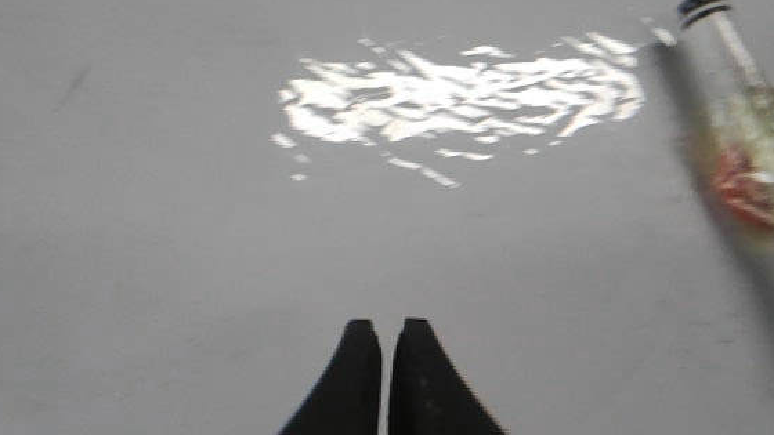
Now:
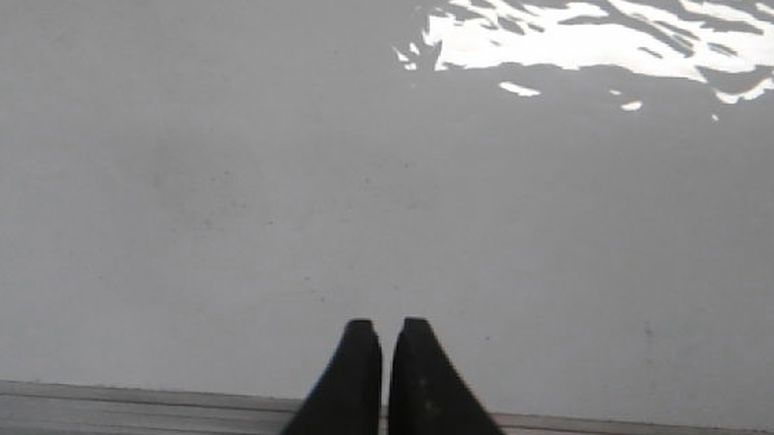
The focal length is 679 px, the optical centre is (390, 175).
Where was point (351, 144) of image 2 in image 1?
[167, 305]
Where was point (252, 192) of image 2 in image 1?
[73, 367]
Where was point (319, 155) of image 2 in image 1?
[137, 320]
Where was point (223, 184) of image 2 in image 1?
[44, 364]
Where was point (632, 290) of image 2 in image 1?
hidden
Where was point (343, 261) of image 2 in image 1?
[168, 419]
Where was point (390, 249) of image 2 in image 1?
[212, 399]
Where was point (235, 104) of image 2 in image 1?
[51, 284]
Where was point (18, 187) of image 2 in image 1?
out of view
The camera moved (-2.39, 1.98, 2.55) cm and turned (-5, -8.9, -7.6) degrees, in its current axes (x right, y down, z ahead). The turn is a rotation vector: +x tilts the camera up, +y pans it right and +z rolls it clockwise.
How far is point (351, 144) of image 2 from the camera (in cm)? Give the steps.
In image 1: (167, 305)
Lens distortion: small
With the camera's turn undone = (167, 305) rotated by (5, 8.9, 7.6) degrees = (270, 218)
Shift in x = 270 - 351 = -81 px
Pixels from centre = 270 - 390 = -120 px
Depth = (focal length * move right - pixels from centre * move ahead) / shift = (679 * (-2.39) - (-120) * 2.55) / (-81) = (-1622.81 - (-306)) / (-81) = -1316.81 / (-81) = 16.3 cm
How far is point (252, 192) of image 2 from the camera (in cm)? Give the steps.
In image 1: (73, 367)
Lens distortion: small
With the camera's turn undone = (73, 367) rotated by (5, 8.9, 7.6) degrees = (181, 262)
Shift in x = 181 - 252 = -71 px
Pixels from centre = 181 - 390 = -209 px
Depth = (focal length * move right - pixels from centre * move ahead) / shift = (679 * (-2.39) - (-209) * 2.55) / (-71) = (-1622.81 - (-532.95)) / (-71) = -1089.86 / (-71) = 15.4 cm
